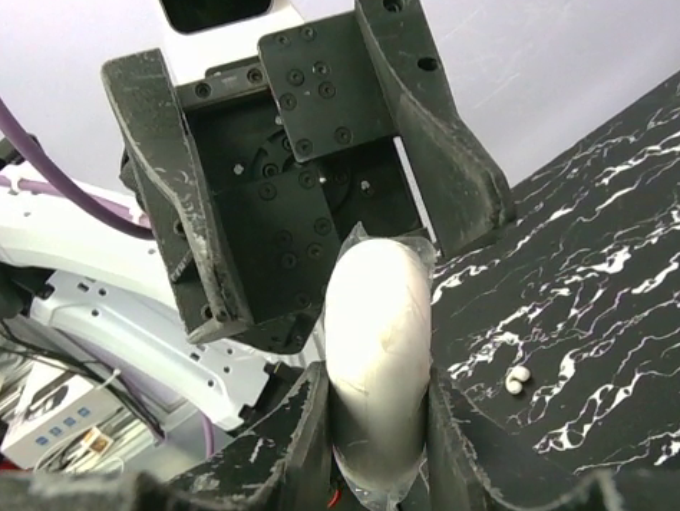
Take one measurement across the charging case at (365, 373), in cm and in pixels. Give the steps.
Real span: about 2.3 cm
Edges: (327, 372), (429, 377)
Span in pixels = sqrt((429 - 327)^2 + (377 - 372)^2) = 102 px
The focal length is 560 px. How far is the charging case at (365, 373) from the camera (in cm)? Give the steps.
Distance = focal length * real span / span in pixels = 560 * 2.3 / 102 = 12.6 cm
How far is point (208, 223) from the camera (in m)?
0.14
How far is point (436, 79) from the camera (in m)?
0.18
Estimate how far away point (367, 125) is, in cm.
20.6
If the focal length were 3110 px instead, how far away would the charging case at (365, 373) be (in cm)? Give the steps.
Distance = focal length * real span / span in pixels = 3110 * 2.3 / 102 = 70.1 cm
